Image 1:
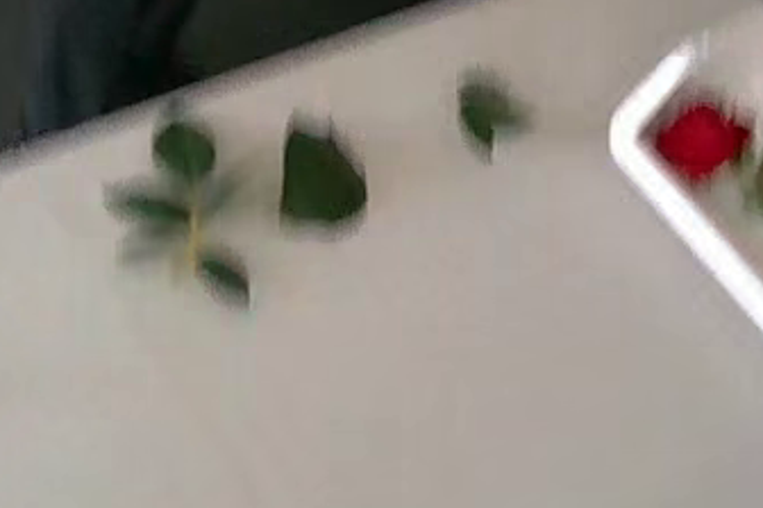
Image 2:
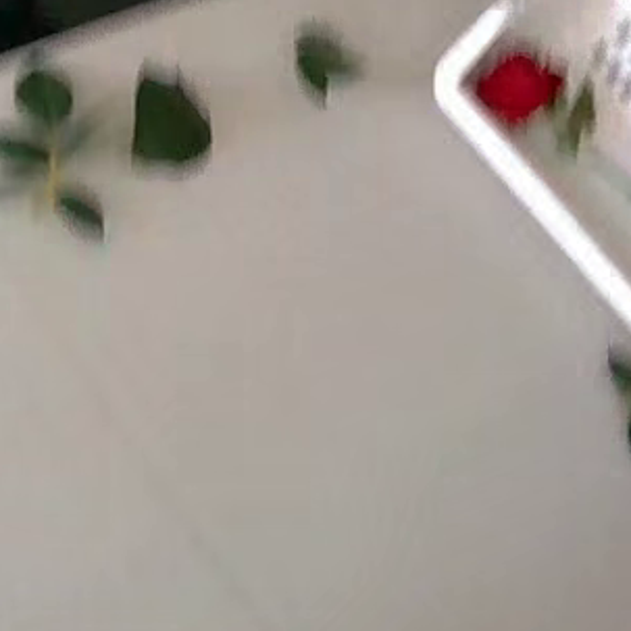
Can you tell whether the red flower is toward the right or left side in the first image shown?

right

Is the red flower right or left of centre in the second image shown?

right

